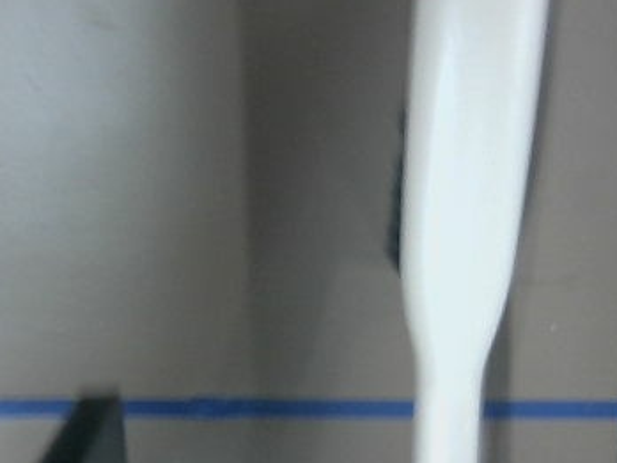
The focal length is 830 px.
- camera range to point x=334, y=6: 11in
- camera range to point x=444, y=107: 10in
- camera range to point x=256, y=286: 13in
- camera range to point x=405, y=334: 13in
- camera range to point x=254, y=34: 11in
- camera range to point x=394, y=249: 13in
